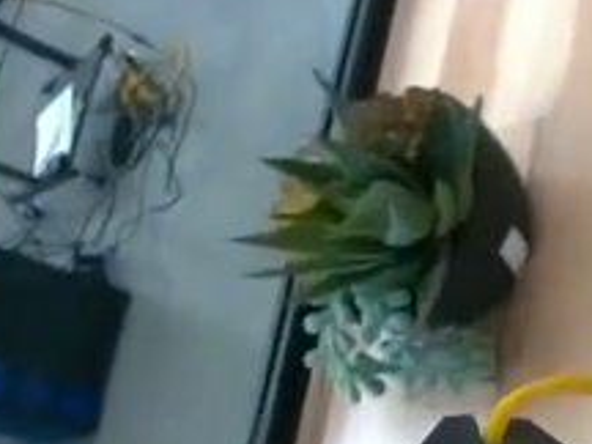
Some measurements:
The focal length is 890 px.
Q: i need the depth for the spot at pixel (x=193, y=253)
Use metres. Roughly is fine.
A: 2.56 metres
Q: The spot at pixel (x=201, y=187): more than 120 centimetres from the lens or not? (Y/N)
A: Y
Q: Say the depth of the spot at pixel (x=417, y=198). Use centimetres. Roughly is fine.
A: 32 centimetres
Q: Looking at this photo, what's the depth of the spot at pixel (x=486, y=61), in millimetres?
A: 444 millimetres
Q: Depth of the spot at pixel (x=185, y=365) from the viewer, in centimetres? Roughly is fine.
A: 237 centimetres
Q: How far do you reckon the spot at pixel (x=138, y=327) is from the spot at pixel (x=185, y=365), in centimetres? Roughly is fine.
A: 35 centimetres
